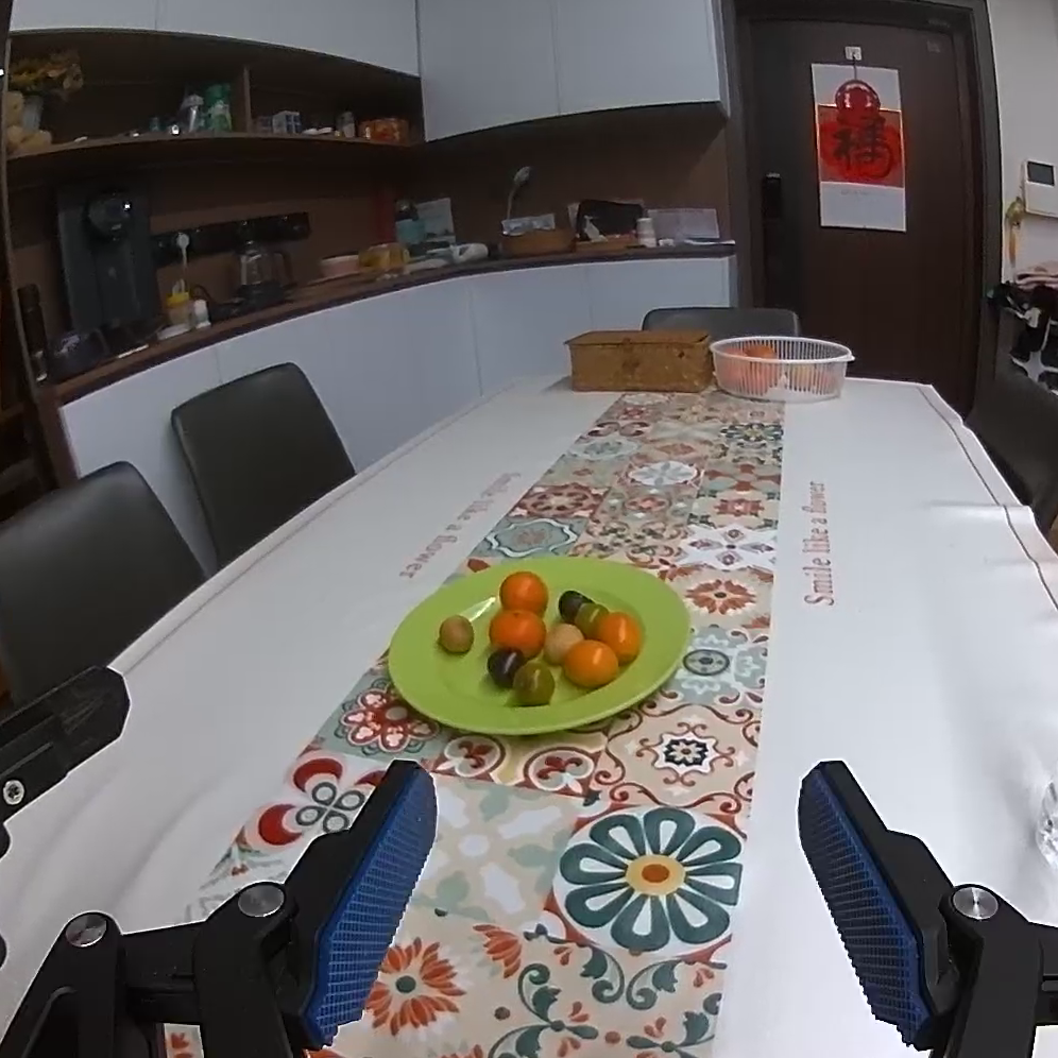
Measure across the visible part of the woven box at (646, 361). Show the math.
Real size ≈ 26.2 cm
Edge pixels: (570, 361), (711, 361)
Apparent size = 711 − 570 = 141 px
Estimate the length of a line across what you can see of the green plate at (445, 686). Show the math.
Real size ≈ 22.0 cm
Edge pixels: (388, 667), (689, 624)
Apparent size = √((689 − 388)² + (667 − 624)²) = 304 px
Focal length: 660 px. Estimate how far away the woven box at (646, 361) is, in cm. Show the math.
Depth = focal length × real size ÷ apparent size = 660 × 26.2 ÷ 141 = 122.6 cm
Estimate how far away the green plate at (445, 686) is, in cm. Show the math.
Depth = focal length × real size ÷ apparent size = 660 × 22.0 ÷ 304 = 47.8 cm
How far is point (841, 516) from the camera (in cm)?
65.6
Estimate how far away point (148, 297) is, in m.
1.172
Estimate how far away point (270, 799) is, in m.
0.362
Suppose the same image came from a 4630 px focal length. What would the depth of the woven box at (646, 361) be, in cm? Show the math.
Depth = focal length × real size ÷ apparent size = 4630 × 26.2 ÷ 141 = 860.3 cm
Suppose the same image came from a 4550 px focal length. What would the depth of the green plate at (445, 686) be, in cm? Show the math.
Depth = focal length × real size ÷ apparent size = 4550 × 22.0 ÷ 304 = 329.3 cm
